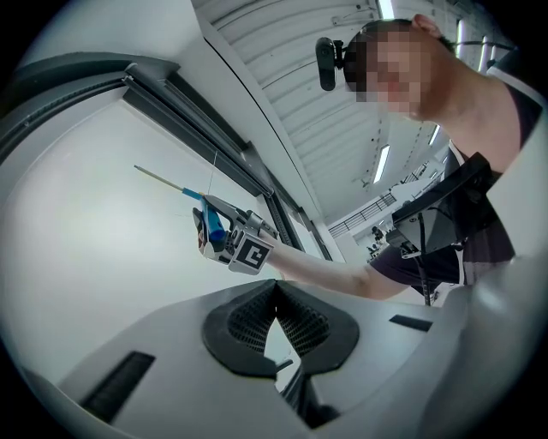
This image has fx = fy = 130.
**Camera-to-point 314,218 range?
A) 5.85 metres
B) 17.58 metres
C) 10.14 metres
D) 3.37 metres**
D) 3.37 metres

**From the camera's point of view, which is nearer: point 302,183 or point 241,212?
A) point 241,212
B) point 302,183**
A) point 241,212

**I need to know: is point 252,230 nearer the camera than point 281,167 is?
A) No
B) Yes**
B) Yes

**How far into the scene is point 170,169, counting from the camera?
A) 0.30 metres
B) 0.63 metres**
A) 0.30 metres

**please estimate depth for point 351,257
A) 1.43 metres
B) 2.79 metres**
B) 2.79 metres

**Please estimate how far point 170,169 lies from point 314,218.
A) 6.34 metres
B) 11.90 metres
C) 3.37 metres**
C) 3.37 metres

